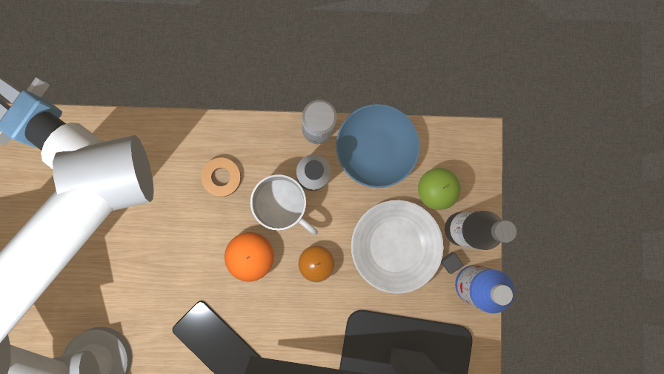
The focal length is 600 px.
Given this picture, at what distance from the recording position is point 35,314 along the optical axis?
1.017 meters

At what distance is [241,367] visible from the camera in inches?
40.22

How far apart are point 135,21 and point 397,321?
1428 mm

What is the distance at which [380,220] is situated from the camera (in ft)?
3.436

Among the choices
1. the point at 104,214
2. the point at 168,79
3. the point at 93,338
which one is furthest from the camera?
the point at 168,79

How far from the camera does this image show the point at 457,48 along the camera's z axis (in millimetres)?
2025

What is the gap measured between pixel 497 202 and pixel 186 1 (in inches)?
53.46

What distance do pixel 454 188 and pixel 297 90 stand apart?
1.087 metres

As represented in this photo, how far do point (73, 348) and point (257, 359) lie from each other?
318 millimetres

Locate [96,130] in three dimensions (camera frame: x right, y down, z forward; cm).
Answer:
(-40.4, -9.7, 103.9)

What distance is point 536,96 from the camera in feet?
6.659

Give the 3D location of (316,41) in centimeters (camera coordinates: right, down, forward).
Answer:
(-5.3, -48.2, 200.2)

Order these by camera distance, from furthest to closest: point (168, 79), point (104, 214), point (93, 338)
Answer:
1. point (168, 79)
2. point (93, 338)
3. point (104, 214)

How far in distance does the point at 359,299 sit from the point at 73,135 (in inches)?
21.87

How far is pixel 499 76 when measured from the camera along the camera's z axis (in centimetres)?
202.7

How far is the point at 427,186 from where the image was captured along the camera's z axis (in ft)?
3.295

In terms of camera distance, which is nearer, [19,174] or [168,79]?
[19,174]

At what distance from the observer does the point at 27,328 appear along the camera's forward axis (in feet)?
3.331

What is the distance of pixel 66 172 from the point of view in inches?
25.97

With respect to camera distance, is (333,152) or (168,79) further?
(168,79)

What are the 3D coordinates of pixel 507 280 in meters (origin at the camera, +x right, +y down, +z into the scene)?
(0.274, 0.145, 0.945)

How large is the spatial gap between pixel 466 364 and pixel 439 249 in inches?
8.00
